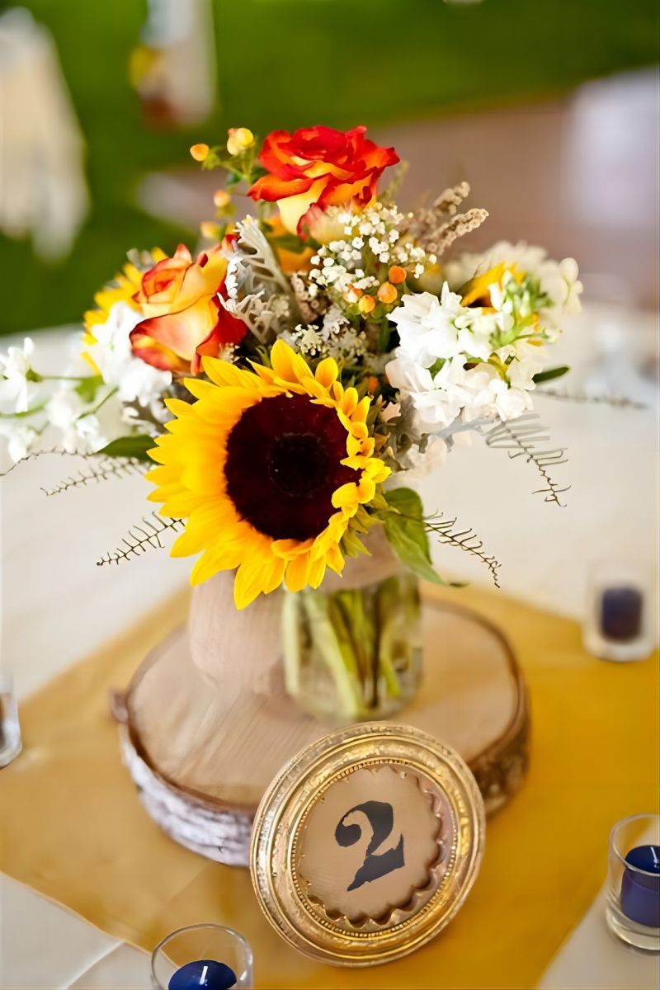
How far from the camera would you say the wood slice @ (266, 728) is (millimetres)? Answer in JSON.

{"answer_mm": 903}

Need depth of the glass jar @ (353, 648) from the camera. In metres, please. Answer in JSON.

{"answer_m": 0.891}

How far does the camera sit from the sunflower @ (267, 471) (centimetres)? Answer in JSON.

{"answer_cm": 79.4}

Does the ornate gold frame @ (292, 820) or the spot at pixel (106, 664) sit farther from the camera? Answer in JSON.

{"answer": "spot at pixel (106, 664)"}

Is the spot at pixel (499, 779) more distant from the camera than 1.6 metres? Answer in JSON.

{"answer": false}

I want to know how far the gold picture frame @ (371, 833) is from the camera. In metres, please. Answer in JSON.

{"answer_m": 0.812}

